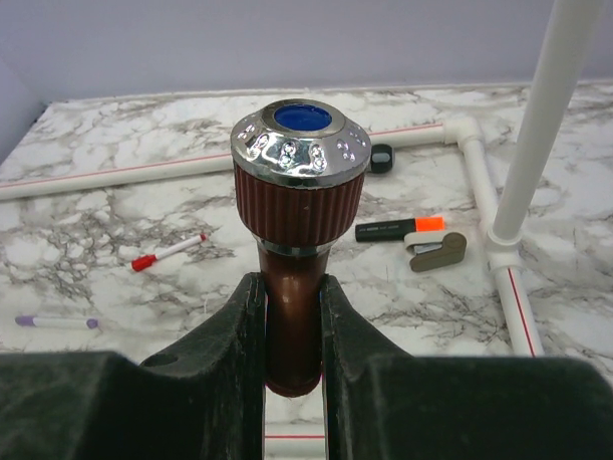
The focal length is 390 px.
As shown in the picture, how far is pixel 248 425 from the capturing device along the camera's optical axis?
102 mm

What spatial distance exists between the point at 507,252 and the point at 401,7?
374 mm

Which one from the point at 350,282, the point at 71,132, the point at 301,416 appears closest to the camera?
the point at 301,416

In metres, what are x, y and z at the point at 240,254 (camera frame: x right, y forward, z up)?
(-0.087, 0.517, -0.032)

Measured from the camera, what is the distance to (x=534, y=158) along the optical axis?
29.6 cm

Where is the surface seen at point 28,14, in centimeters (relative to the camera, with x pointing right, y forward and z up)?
(-49.2, 69.8, 38.1)

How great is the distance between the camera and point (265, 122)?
10.0 centimetres

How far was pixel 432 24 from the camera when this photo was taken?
1.834ft

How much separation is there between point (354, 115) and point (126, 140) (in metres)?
0.412

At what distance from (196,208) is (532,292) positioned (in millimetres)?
447

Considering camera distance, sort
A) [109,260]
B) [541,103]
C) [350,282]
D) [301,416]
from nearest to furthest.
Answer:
[541,103] < [301,416] < [350,282] < [109,260]

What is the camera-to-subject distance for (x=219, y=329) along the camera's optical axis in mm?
92

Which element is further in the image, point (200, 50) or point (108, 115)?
point (108, 115)

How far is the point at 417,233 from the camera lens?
45.4cm

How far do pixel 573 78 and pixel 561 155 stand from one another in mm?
307

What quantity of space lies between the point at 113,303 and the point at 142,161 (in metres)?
0.264

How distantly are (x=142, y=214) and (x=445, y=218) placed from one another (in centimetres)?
43.5

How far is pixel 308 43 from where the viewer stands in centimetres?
62.8

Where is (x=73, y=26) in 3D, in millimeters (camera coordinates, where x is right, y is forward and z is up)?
(-413, 698, 361)

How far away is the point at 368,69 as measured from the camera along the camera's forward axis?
0.643 m

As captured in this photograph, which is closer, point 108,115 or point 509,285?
point 509,285

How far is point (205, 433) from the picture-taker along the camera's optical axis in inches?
2.49

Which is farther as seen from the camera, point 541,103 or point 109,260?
point 109,260
